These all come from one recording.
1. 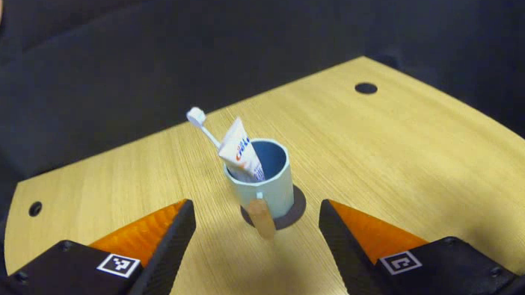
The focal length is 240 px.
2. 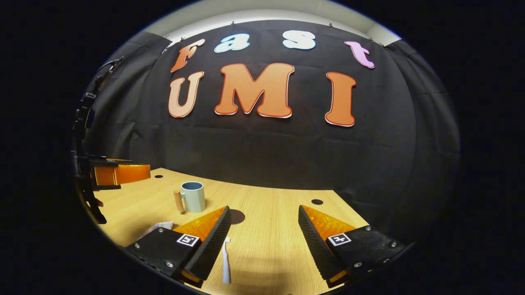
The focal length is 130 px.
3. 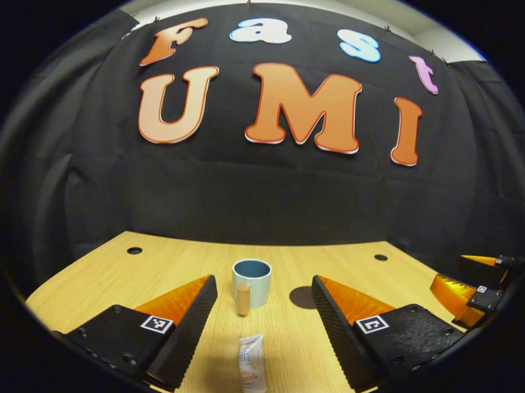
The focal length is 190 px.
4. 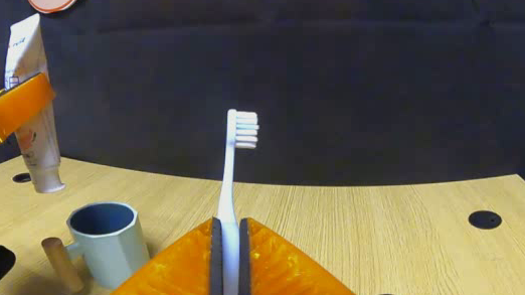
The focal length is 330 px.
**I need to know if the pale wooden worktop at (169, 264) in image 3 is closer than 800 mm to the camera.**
yes

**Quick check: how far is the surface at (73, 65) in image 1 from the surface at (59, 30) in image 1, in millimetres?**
79 mm

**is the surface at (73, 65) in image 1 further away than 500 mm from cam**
no

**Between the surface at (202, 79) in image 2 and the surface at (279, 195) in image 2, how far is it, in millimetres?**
769 mm

